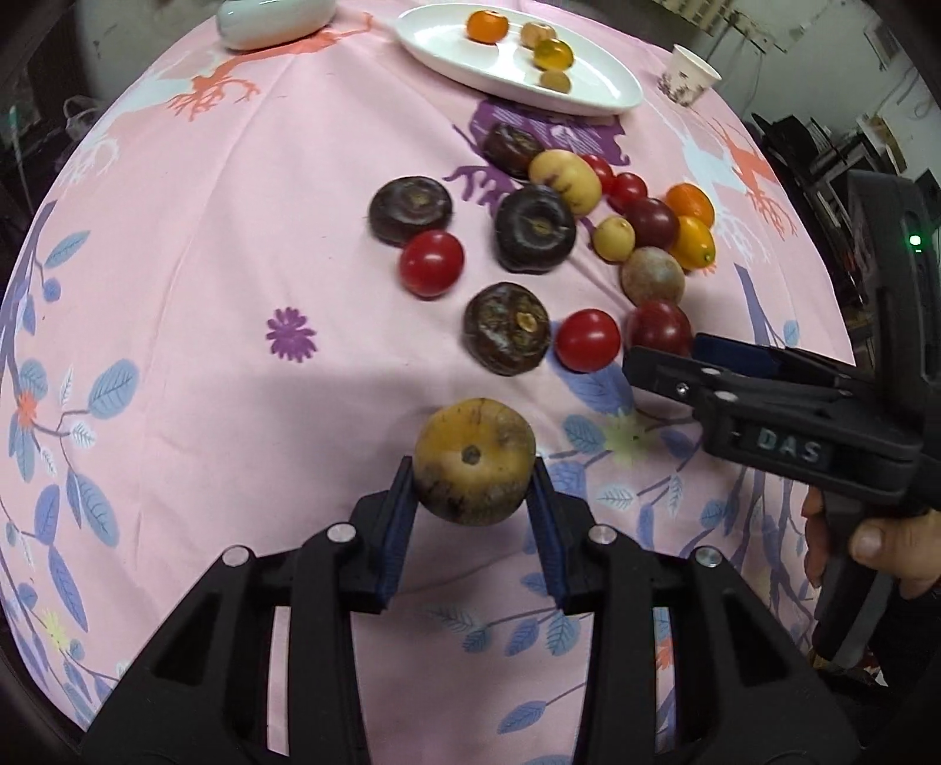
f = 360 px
Quick check: width of the red tomato at (x=433, y=259)?
[a] 3.3 centimeters
[b] 5.4 centimeters
[c] 8.8 centimeters
a
Quick one: depth of the red tomato at (x=433, y=259)?
[a] 39.4 centimeters
[b] 15.5 centimeters
[c] 24.7 centimeters
b
